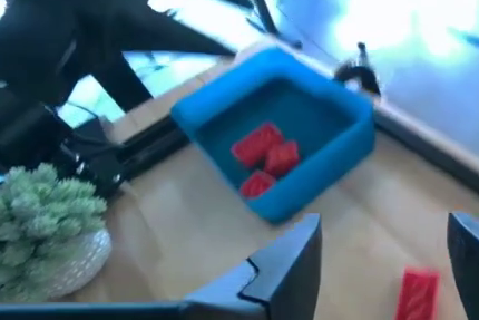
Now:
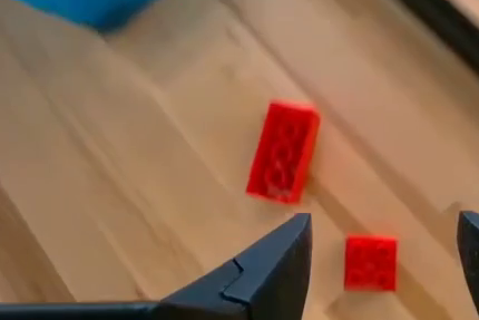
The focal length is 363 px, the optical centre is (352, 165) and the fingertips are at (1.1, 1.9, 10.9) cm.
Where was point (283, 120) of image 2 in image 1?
[414, 283]
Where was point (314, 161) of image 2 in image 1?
[438, 316]
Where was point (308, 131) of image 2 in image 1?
[433, 291]
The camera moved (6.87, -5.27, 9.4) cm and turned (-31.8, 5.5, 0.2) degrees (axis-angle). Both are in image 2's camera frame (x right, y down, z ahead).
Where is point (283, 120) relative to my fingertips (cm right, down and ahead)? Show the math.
Match in image 1: (414, 283)
Lens distortion: small
Corrected for the turn = (414, 283) rotated by (31.8, -5.5, -0.2) degrees = (377, 75)
Shift in x = 377 - 283 = 94 px
Pixels from centre = 377 - 352 = 25 px
Depth = (focal length * move right - pixels from centre * move ahead) / shift = (363 * 6.87 - 25 * 9.4) / 94 = (2493.81 - 235) / 94 = 2258.81 / 94 = 24.0 cm
Right of the camera = (x - centre x) * depth / focal length = (283 - 352) * 24.0 / 363 = -4.6 cm
Down from the camera = (y - centre y) * depth / focal length = (120 - 165) * 24.0 / 363 = -3.0 cm
Offset = (right, down, depth) - fingertips = (-4.6, -3.0, 24.0) - (1.1, 1.9, 10.9) = (-5.7, -4.9, 13.1) cm
Between the fingers? no
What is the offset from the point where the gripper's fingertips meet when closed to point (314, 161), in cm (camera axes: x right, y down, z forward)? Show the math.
Match in image 1: (438, 316)
Lens distortion: small
Corrected for the turn = (438, 316) rotated by (31.8, -5.5, -0.2) degrees = (397, 105)
Shift in x = 397 - 314 = 83 px
Pixels from centre = 397 - 352 = 45 px
Depth = (focal length * move right - pixels from centre * move ahead) / shift = (363 * 6.87 - 45 * 9.4) / 83 = (2493.81 - 423) / 83 = 2070.81 / 83 = 24.9 cm
Right of the camera = (x - centre x) * depth / focal length = (314 - 352) * 24.9 / 363 = -2.6 cm
Down from the camera = (y - centre y) * depth / focal length = (161 - 165) * 24.9 / 363 = -0.3 cm
Offset = (right, down, depth) - fingertips = (-2.6, -0.3, 24.9) - (1.1, 1.9, 10.9) = (-3.7, -2.2, 14.0) cm
Between the fingers? no
